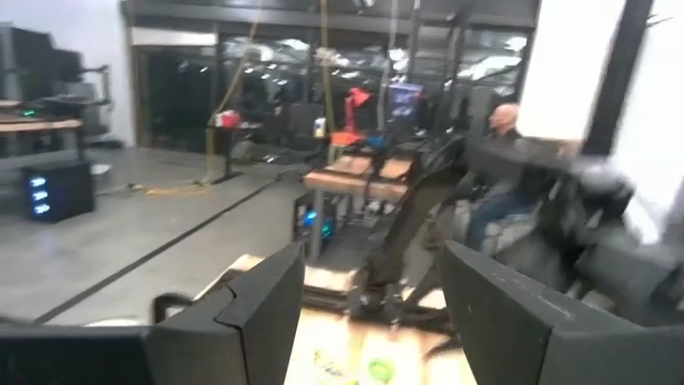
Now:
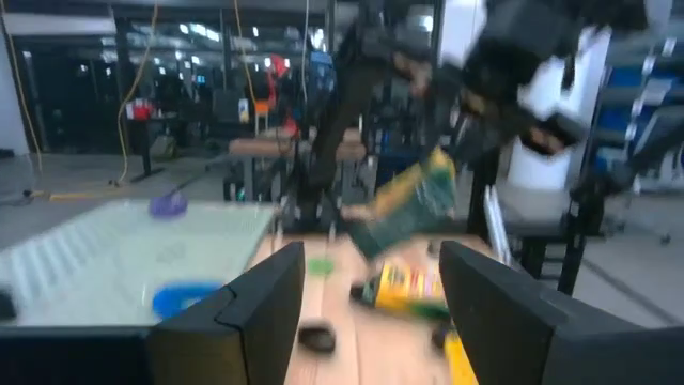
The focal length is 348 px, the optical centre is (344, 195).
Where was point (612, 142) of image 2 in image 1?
out of view
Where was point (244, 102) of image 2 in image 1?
[321, 120]
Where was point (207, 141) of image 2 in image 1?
[282, 150]
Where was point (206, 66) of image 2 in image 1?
[289, 76]
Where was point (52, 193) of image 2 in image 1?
[150, 188]
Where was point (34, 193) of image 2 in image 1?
[135, 186]
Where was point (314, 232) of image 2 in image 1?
[377, 321]
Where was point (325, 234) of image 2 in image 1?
[387, 325]
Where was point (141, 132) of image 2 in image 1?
[226, 136]
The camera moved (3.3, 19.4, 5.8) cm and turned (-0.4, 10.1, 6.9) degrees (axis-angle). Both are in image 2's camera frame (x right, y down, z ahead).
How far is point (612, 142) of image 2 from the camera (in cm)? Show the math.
Same point in image 1: out of view, so can't triangulate
Estimated depth ≈ 414.7 cm
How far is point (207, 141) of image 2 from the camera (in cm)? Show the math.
Same point in image 1: (282, 150)
Lens distortion: small
Without the rotation = (282, 150) rotated by (0.4, -10.1, -6.9) degrees = (211, 157)
Disparity in y = 157 − 141 = 16 px
Pixels from centre = 157 − 195 = -38 px
Depth = (focal length × move down − pixels from centre × move ahead) / disparity = (348 × 19.4 − (-38) × 5.8) / 16 = (6751.2 − (-220.4)) / 16 = 6971.6 / 16 = 435.7 cm
